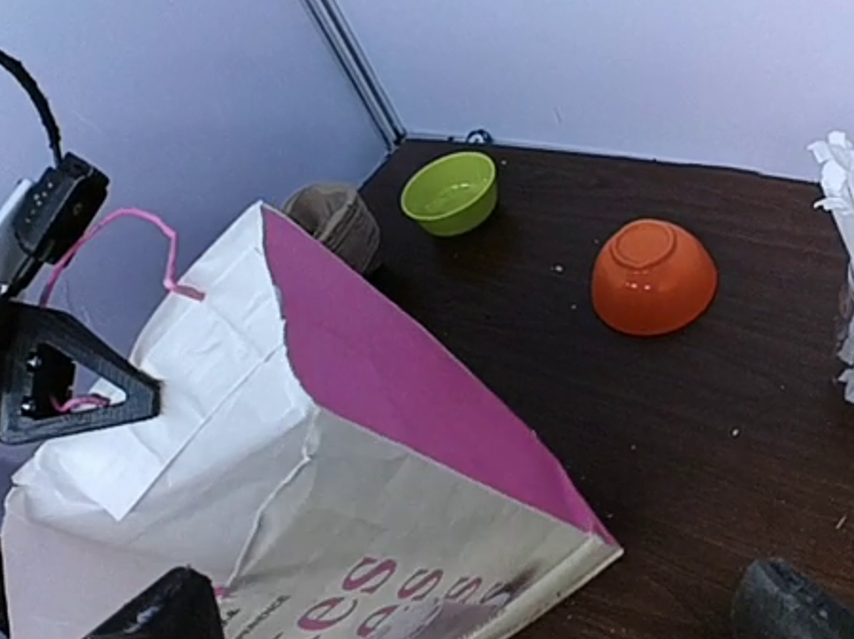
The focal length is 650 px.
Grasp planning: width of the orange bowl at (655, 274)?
~10.6 centimetres

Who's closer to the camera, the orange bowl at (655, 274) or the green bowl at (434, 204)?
the orange bowl

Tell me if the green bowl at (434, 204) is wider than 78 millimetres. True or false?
true

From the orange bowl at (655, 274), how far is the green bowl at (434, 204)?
~31.3 centimetres

